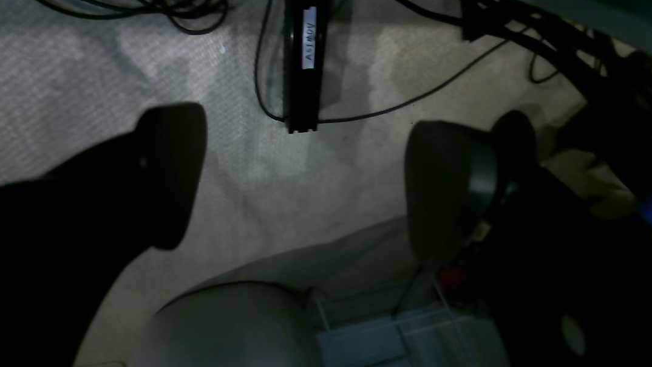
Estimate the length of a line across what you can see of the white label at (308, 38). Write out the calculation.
True span: about 10.8 cm
Edges: (307, 69), (310, 6)
Span in the image = sqrt((310 - 307)^2 + (69 - 6)^2) = 63 px
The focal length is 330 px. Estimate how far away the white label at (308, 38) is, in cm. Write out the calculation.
Distance from the camera = focal length * true span / span in the image = 330 * 10.8 / 63 = 56.6 cm
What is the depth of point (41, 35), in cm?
53.0
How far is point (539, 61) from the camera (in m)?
0.907
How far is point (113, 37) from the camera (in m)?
0.561
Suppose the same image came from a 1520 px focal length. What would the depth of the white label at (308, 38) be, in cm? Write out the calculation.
Distance from the camera = focal length * true span / span in the image = 1520 * 10.8 / 63 = 260.6 cm
